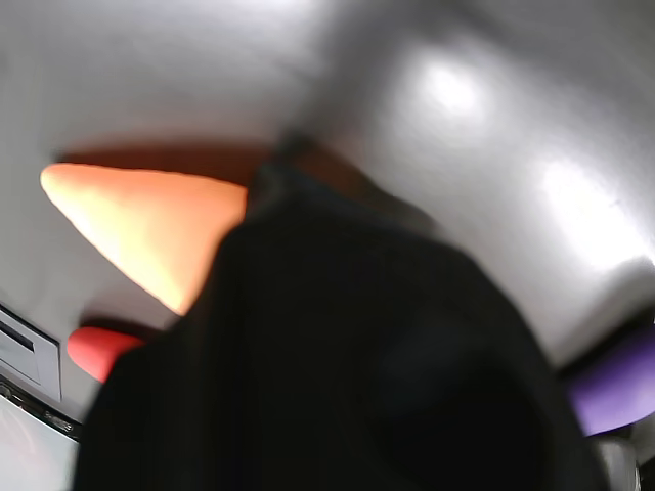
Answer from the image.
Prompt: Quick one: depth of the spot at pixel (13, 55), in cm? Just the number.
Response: 10.5

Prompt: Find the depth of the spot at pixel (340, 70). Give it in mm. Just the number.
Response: 104

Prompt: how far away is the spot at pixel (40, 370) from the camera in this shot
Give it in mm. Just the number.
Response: 294

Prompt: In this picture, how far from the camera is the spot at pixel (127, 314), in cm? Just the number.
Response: 20.0

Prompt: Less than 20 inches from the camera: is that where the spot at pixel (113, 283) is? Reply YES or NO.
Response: YES.

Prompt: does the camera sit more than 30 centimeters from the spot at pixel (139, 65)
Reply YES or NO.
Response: NO.

